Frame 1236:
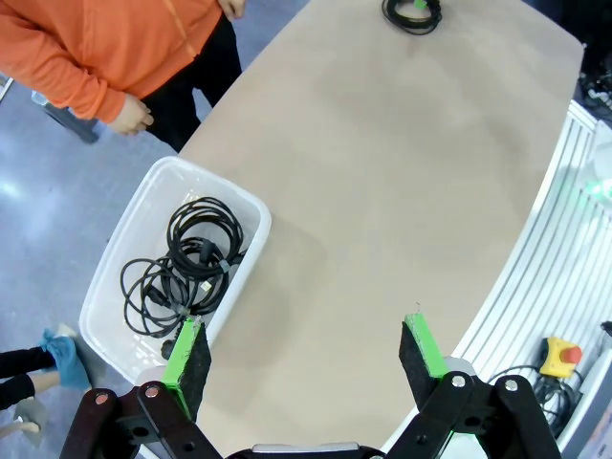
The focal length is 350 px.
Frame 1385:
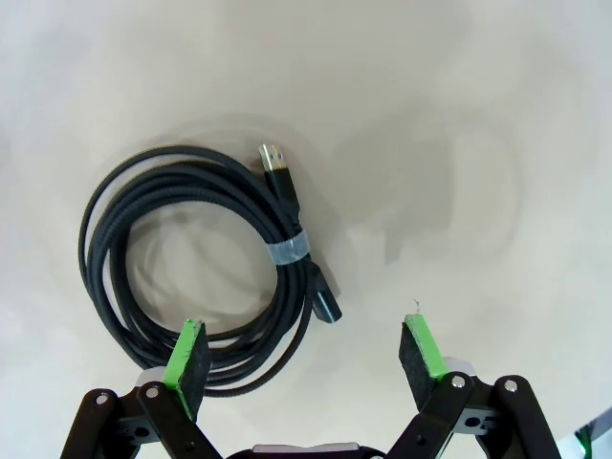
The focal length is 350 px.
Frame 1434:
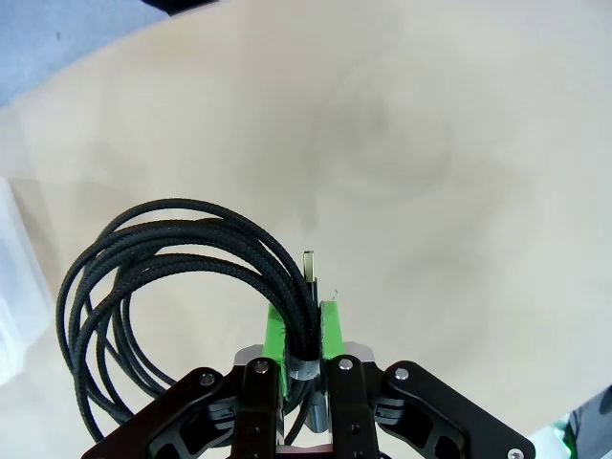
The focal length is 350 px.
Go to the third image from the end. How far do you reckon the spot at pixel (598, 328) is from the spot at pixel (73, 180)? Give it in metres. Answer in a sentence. The 3D distance between the spot at pixel (598, 328) and the spot at pixel (73, 180) comes to 2.391 meters.
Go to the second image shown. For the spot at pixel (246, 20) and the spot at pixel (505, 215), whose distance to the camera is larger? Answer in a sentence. Of the spot at pixel (246, 20) and the spot at pixel (505, 215), the more distant from the viewpoint is the spot at pixel (505, 215).
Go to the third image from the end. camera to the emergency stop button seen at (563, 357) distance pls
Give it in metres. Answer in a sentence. Along the camera's viewing axis, the emergency stop button seen at (563, 357) is 0.546 meters out.
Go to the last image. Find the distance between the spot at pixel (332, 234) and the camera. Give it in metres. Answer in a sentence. Relative to the camera, the spot at pixel (332, 234) sits at a depth of 0.304 meters.
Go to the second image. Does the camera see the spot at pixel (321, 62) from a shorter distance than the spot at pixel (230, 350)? yep
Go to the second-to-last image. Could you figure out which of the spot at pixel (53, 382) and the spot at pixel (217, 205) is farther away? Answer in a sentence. For the spot at pixel (53, 382) versus the spot at pixel (217, 205), the deeper object is the spot at pixel (53, 382).
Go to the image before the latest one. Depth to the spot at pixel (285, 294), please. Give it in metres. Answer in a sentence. The z-distance from the camera to the spot at pixel (285, 294) is 0.167 meters.
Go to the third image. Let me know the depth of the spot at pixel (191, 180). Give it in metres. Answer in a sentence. Looking through the camera, the spot at pixel (191, 180) is about 0.288 meters away.
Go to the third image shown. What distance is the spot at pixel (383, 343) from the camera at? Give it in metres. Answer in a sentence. By my estimate, the spot at pixel (383, 343) is 0.327 meters from the camera.
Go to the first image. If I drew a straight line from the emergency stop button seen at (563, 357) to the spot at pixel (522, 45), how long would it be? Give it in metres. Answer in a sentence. Between the emergency stop button seen at (563, 357) and the spot at pixel (522, 45), the distance is 0.679 meters.
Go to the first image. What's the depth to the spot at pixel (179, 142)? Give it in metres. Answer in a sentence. The camera sees the spot at pixel (179, 142) at a depth of 0.992 meters.
